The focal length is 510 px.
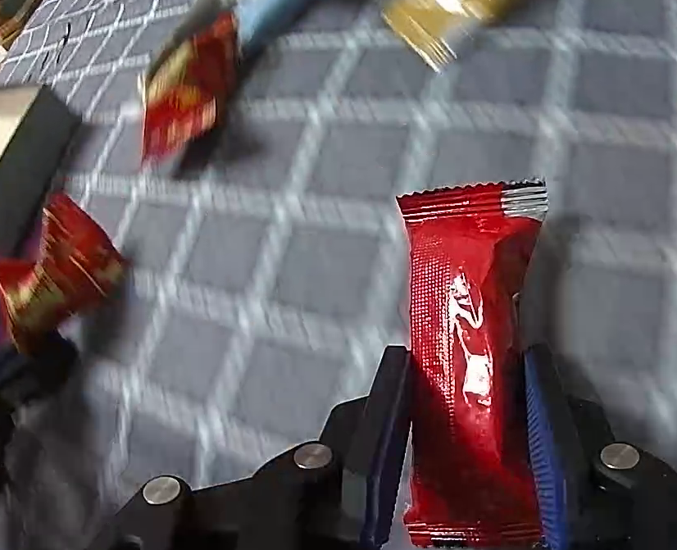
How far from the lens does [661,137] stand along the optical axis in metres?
0.12

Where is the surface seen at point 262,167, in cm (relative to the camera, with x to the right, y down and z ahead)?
(-2.9, -3.8, 18.3)

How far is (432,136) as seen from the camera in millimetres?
157

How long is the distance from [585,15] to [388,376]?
146 mm

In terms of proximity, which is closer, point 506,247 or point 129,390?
point 506,247

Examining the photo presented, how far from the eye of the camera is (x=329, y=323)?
0.15 m

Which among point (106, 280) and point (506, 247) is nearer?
point (506, 247)

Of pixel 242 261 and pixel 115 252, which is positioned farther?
pixel 115 252

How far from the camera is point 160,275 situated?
7.39 inches

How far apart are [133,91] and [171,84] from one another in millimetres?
87

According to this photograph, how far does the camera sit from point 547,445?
0.252 feet

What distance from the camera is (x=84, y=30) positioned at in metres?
0.33

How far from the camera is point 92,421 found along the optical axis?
0.585ft

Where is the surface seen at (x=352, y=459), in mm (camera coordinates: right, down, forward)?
(1, 30, 80)

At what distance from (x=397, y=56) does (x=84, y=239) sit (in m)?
0.14

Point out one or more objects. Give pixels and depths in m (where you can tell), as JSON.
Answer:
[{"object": "long red packet", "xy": [474, 359], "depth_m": 0.105}, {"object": "box", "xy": [28, 136]}]

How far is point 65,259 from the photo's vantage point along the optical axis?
183mm

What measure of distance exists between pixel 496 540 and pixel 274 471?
0.05 m
